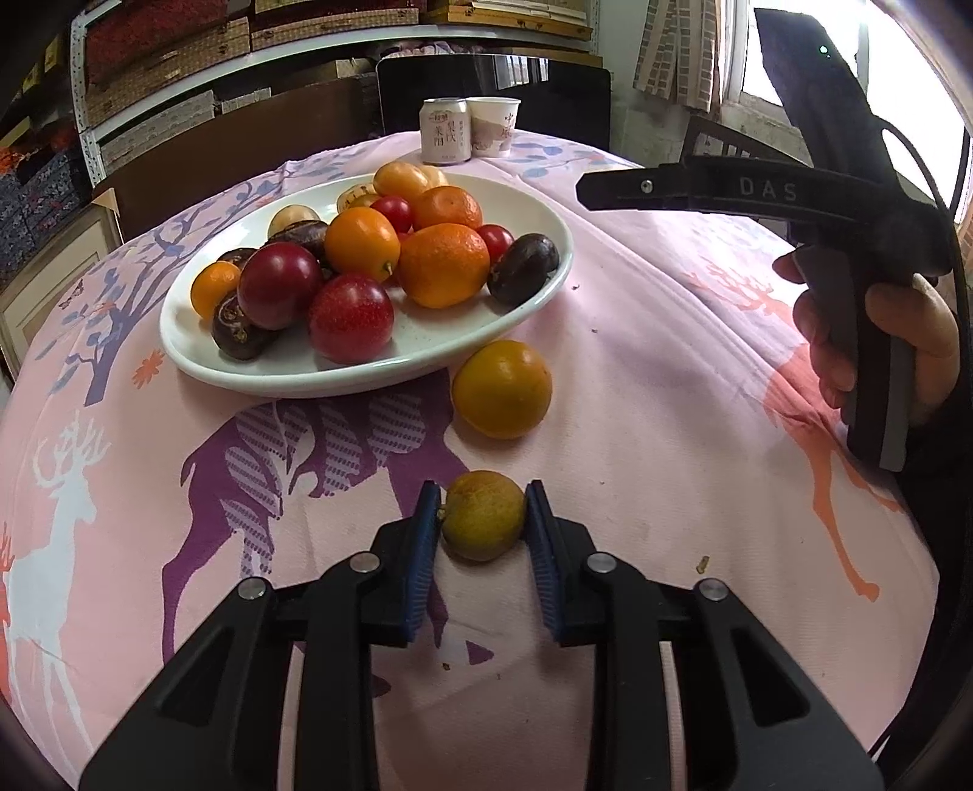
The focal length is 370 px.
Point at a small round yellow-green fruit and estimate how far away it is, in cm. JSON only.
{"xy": [483, 516], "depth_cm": 10.6}
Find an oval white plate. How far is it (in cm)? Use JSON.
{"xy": [365, 372], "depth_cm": 12.2}
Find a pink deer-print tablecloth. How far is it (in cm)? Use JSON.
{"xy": [668, 365], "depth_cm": 17.4}
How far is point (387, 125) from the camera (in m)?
0.873
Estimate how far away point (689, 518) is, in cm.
12.3
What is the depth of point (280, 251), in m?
0.137
